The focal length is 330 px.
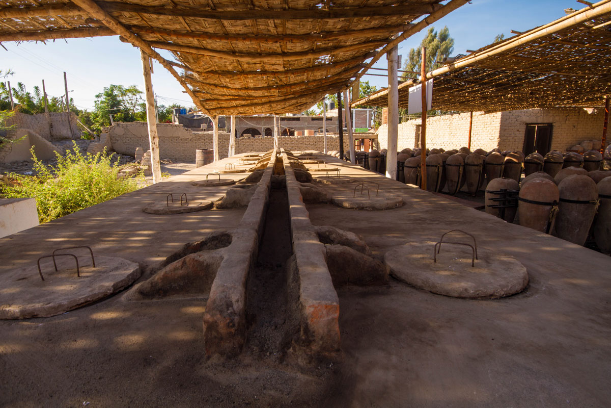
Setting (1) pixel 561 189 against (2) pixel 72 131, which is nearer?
(1) pixel 561 189

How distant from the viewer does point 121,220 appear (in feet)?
12.7

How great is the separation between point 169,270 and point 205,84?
728 centimetres

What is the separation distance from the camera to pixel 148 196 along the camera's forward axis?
5.39 metres

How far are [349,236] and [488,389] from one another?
55.9 inches

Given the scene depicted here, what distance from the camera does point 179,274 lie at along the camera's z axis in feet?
6.67

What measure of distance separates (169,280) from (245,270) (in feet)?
1.76

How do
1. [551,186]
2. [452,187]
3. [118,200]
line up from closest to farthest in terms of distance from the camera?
1. [551,186]
2. [118,200]
3. [452,187]

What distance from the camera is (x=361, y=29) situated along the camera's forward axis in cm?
530

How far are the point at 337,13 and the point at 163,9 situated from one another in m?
2.31

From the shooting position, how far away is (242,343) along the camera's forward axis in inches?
61.0

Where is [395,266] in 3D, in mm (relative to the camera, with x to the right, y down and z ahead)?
(617, 429, 2266)

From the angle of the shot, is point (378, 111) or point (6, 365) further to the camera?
point (378, 111)

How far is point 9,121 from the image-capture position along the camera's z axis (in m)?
19.3

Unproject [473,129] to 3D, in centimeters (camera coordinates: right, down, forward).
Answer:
(855, -380, 1691)

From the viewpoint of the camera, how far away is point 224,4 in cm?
436

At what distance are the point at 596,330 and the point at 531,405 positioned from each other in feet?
2.51

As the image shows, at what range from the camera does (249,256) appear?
2.04m

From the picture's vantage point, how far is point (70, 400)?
4.22 feet

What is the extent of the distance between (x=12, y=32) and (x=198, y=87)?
455 centimetres

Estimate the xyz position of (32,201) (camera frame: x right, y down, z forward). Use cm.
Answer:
(-430, -4, 523)

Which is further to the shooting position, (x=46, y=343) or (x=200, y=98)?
(x=200, y=98)

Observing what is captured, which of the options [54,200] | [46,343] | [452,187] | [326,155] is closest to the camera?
[46,343]
